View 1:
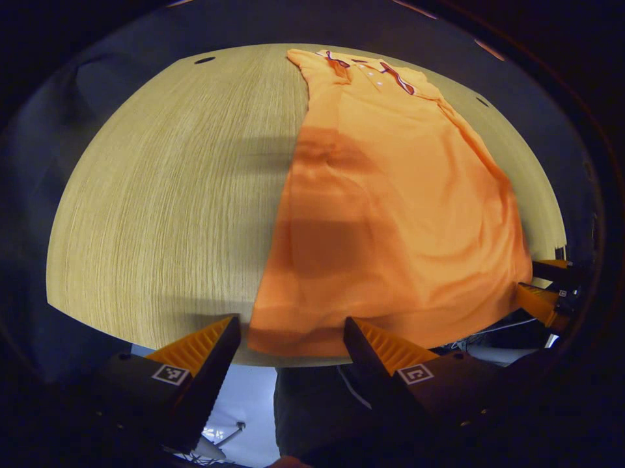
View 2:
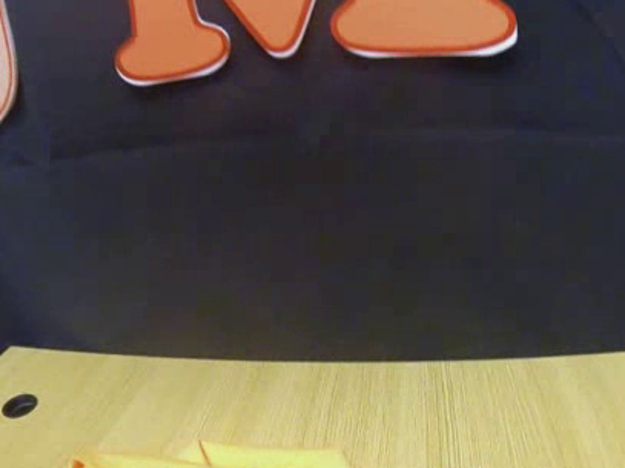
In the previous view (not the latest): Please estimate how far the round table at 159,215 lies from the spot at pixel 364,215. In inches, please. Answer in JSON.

{"answer_in": 7.1}

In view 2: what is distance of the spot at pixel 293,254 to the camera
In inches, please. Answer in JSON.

{"answer_in": 19.8}

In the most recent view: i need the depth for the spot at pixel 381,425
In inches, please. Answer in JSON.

{"answer_in": 17.8}

